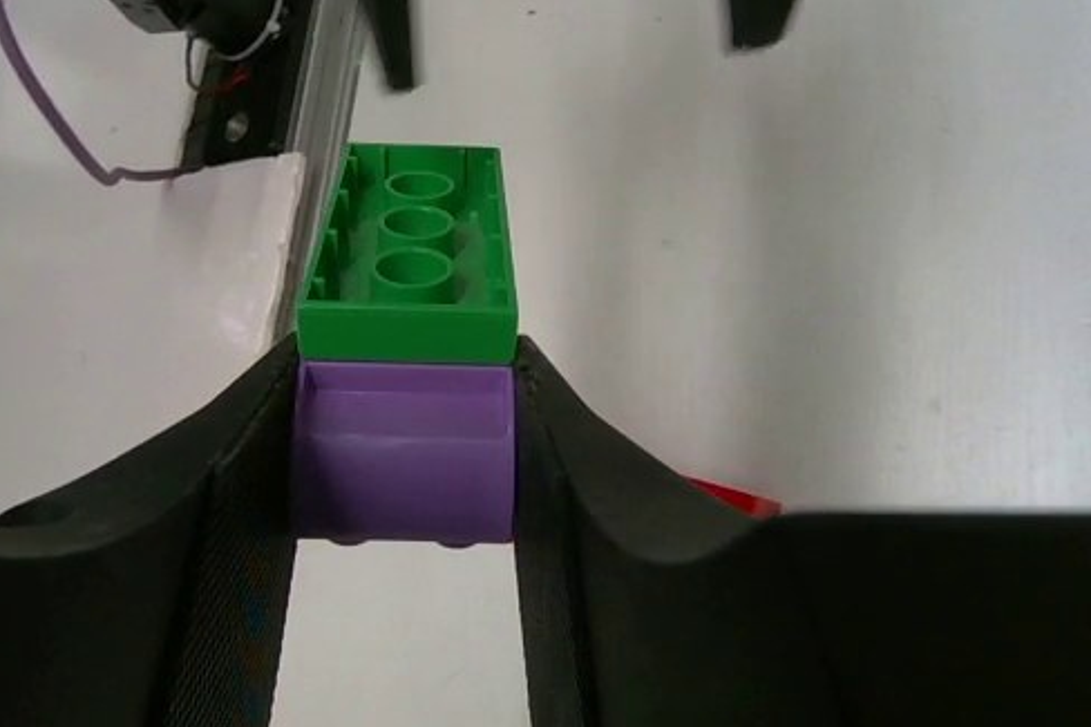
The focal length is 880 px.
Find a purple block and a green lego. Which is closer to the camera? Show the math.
Purple block: at (405, 448), depth ≈ 12.1 cm
Green lego: at (410, 278), depth ≈ 14.2 cm
Compare the depths: 12.1 < 14.2
Closer to the camera: purple block
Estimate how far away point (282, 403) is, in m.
0.119
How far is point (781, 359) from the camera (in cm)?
33.7
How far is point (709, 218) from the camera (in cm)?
37.2
